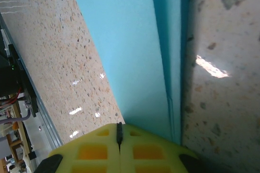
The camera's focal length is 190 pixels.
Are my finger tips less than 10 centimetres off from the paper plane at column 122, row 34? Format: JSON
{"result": true}
